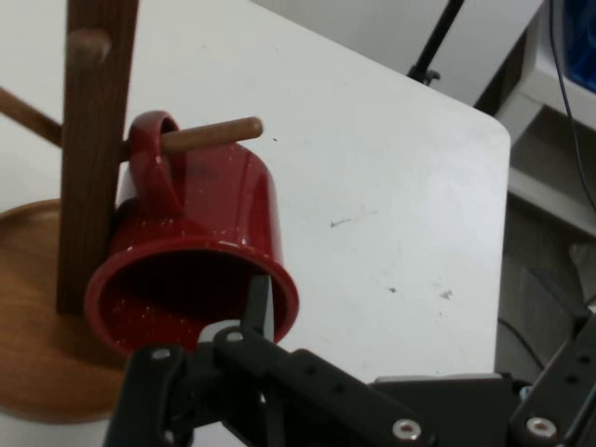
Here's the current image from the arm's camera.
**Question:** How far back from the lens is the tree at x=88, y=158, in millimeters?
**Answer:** ~241 mm

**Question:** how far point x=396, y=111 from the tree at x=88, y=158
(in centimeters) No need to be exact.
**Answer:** ~42 cm

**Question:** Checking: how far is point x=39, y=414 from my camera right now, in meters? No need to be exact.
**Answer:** ~0.30 m

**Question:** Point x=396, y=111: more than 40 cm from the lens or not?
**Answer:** Yes

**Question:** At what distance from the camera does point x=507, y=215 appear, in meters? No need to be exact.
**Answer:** ~1.46 m

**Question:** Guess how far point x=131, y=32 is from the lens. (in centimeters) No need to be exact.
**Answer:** ~20 cm

